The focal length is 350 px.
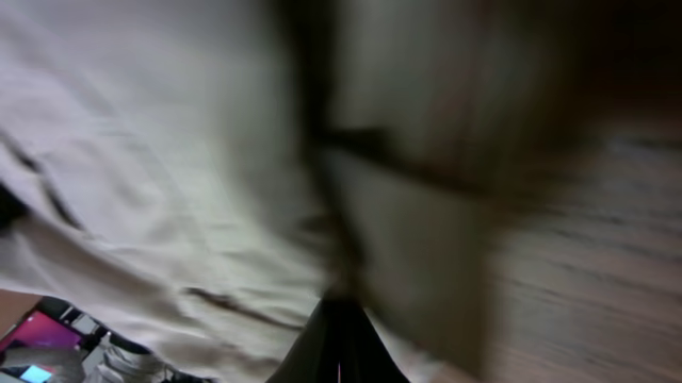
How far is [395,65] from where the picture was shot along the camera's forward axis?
67 mm

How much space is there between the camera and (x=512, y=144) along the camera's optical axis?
66 millimetres

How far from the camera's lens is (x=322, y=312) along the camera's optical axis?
8.1 cm

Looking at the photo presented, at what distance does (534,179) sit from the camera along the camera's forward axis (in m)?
0.067

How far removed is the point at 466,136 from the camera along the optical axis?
0.227 ft

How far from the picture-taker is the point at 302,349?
64mm

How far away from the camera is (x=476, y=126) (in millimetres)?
67

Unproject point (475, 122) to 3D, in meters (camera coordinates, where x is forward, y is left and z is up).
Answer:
(0.067, -0.027, 0.013)

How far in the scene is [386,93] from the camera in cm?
7.1

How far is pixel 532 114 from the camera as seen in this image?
0.201 feet
